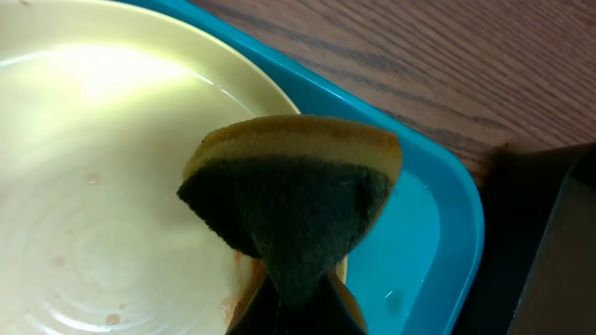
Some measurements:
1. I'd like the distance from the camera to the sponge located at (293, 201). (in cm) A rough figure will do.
7
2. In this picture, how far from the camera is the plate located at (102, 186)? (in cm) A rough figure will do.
12
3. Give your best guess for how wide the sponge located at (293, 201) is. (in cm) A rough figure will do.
4
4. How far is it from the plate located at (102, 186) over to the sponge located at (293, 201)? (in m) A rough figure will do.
0.09
